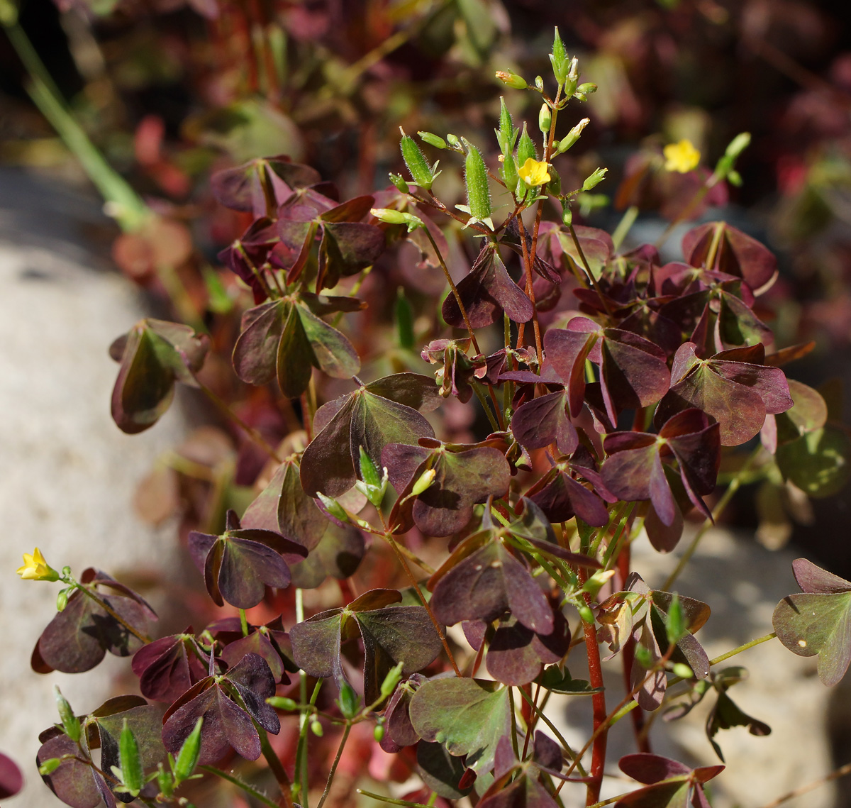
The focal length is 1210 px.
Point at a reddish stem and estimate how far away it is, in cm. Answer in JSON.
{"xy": [597, 714], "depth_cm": 18.3}
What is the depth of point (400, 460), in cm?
17.1
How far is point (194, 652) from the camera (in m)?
0.184
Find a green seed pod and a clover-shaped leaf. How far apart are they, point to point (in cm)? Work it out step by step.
Green seed pod: pixel (476, 183), depth ≈ 15.9 cm
Clover-shaped leaf: pixel (376, 635), depth ≈ 17.5 cm
Offset in the image plane ≈ 6.4 cm
Depth offset = 17.5 - 15.9 = 1.6 cm
Distance = √(offset in the image plane² + depth offset²) = √(6.4² + 1.6²) = 6.6 cm
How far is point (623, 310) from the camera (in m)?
0.192
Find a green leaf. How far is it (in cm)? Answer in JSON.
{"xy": [463, 718], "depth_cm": 17.0}
